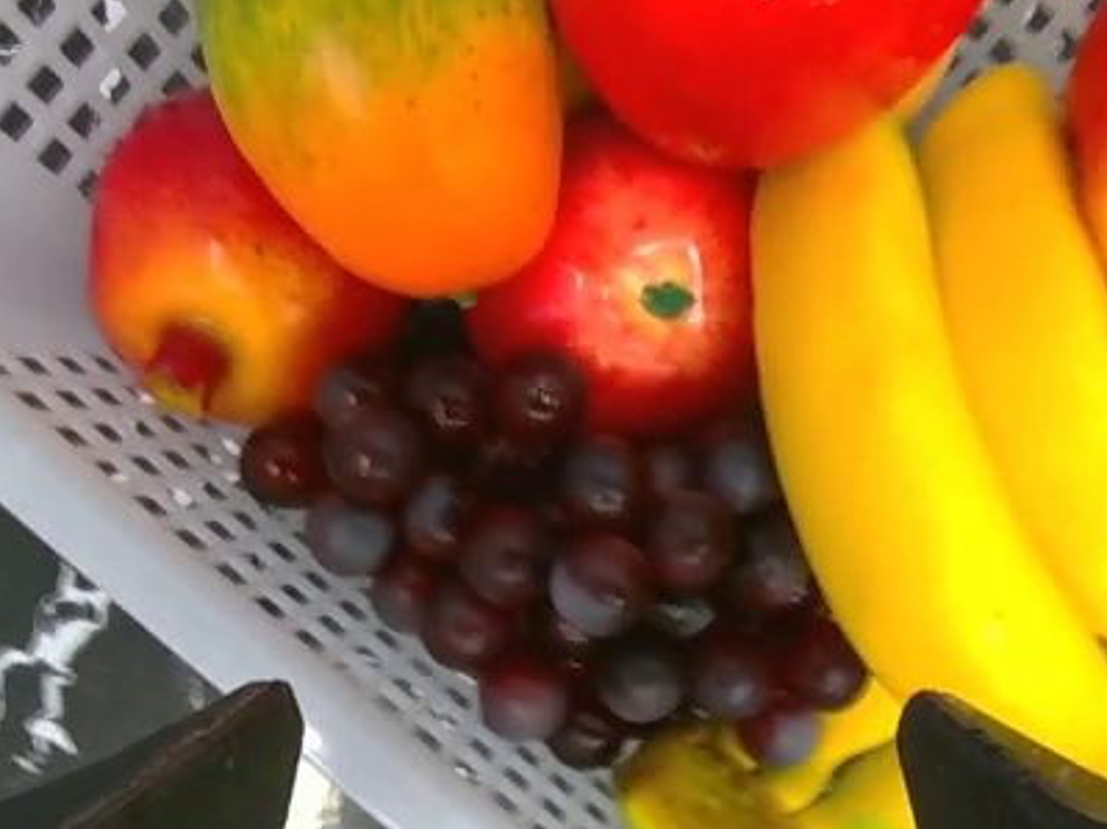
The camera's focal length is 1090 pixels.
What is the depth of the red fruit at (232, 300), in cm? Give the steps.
Physical size ≈ 6.3 cm
Edge pixels: (107, 167), (314, 387)
Size in the image = √((314 − 107)² + (387 − 167)²) = 302 px
Depth = focal length × physical size / size in the image = 1090 × 6.3 / 302 = 22.7 cm
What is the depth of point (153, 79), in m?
0.245
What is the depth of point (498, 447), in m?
0.231
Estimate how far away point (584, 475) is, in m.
0.222
